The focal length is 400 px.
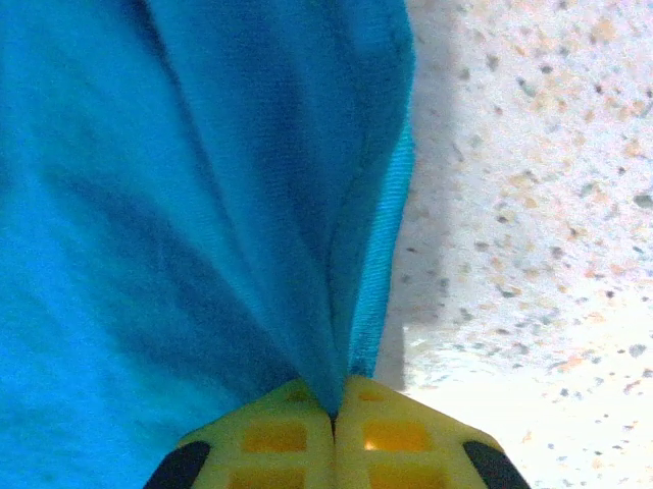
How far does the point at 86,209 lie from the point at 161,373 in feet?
0.139

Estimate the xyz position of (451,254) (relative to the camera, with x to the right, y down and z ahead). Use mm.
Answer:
(27, 1, 88)

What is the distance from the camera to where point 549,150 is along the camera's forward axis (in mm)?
82

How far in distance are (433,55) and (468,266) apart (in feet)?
0.146

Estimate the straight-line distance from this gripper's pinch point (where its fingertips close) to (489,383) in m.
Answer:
0.037

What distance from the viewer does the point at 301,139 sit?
83mm

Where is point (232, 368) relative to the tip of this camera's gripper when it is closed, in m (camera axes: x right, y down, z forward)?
(-0.024, -0.006, 0.003)

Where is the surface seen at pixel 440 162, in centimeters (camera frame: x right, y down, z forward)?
(2.3, -1.8, 8.3)

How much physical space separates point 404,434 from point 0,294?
9.7cm

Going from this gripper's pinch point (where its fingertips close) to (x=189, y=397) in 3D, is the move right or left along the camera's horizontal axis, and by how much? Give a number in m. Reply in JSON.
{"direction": "left", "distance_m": 0.035}

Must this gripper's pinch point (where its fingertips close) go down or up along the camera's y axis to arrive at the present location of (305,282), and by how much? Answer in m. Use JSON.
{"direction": "up", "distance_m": 0.027}

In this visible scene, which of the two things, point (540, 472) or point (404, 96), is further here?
point (540, 472)

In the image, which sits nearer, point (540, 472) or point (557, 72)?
point (557, 72)

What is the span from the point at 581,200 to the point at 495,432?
0.059 meters

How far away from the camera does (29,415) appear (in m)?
0.101

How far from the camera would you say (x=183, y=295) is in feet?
0.308

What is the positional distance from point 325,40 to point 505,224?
5.3 centimetres

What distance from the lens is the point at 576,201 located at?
8.4 centimetres

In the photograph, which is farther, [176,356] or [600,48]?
[176,356]

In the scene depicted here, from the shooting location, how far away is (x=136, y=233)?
0.299 feet

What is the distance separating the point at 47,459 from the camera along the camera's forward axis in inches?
4.07

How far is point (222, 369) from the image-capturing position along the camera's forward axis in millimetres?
96

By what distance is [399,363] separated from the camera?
9.5 centimetres

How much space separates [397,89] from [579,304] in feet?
0.206

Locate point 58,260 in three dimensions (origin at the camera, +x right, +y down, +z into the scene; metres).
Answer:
(-0.062, 0.003, 0.090)
